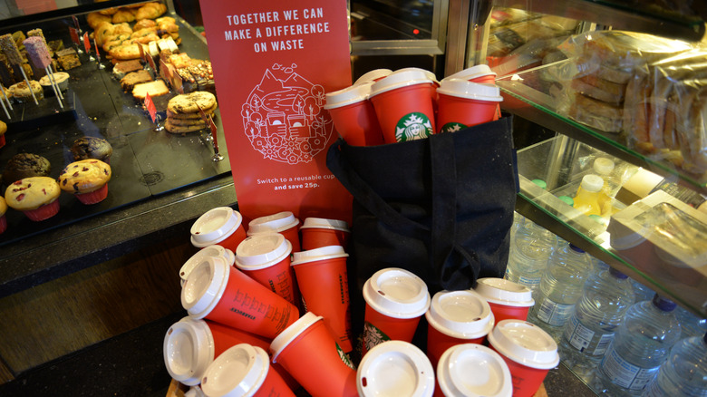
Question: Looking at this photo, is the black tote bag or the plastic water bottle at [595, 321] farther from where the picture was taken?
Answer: The plastic water bottle sits farther back.

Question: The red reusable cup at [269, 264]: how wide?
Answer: I'd estimate 78 millimetres.

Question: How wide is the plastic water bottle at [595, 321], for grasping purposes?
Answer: The plastic water bottle at [595, 321]: about 78 millimetres.

